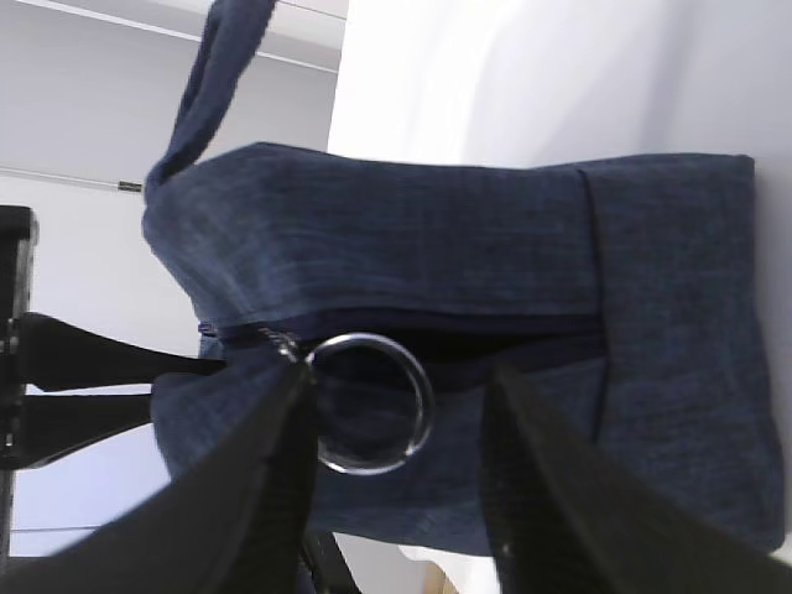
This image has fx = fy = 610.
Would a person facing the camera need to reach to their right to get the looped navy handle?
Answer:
yes
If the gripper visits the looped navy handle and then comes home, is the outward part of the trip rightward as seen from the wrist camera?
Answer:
no
